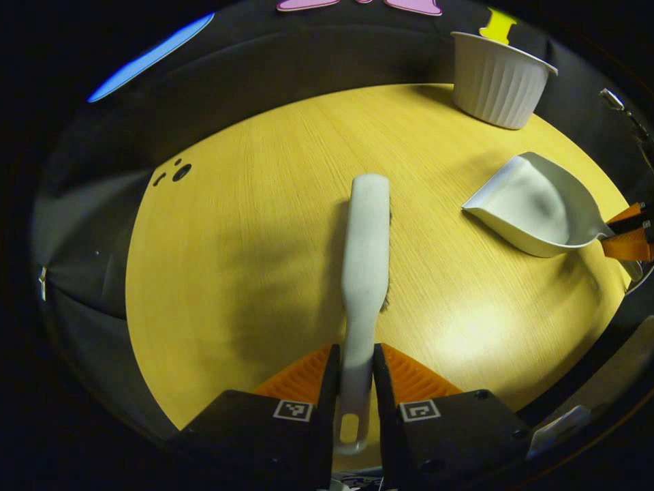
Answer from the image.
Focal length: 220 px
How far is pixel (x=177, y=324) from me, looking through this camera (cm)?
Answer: 21.1 centimeters
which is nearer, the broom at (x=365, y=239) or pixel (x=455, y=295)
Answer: the broom at (x=365, y=239)
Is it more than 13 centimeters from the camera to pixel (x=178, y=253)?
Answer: yep
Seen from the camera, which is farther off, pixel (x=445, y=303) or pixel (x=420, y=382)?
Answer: pixel (x=445, y=303)
